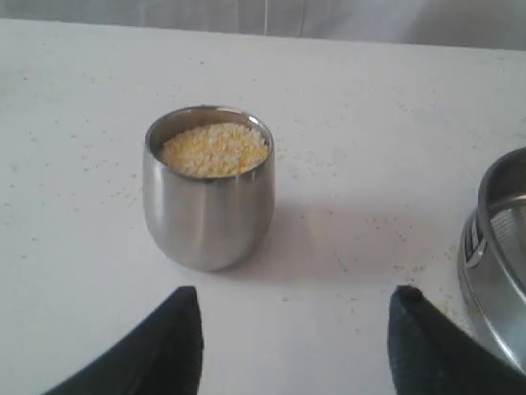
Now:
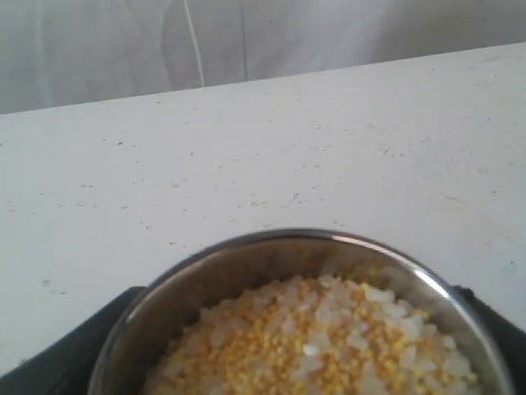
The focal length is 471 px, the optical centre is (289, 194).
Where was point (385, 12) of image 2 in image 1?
[427, 4]
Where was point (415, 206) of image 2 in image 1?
[413, 144]
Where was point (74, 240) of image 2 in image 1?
hidden
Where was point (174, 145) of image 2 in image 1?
[240, 72]
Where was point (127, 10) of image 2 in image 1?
out of view
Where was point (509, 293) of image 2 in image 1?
[462, 204]
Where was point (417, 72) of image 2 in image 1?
[441, 57]
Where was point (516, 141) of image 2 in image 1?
[503, 119]
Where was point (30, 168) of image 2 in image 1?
[133, 66]
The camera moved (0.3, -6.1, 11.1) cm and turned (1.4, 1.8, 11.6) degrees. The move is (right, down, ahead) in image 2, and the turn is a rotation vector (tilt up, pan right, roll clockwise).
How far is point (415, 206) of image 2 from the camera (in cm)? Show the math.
Match in image 1: (413, 144)
Lens distortion: small
Without the rotation = (413, 144) rotated by (-1.4, -1.8, -11.6) degrees = (386, 134)
Parallax in y = 134 - 206 = -72 px
Pixels from centre = 134 - 194 = -60 px
Depth = (focal length × move down - pixels from centre × move ahead) / parallax = (471 × (-6.1) - (-60) × 11.1) / (-72) = (-2873.1 - (-666)) / (-72) = -2207.1 / (-72) = 30.7 cm
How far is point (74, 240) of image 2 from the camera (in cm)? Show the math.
Match in image 1: hidden, so can't triangulate
Estimated depth ≈ 29.2 cm
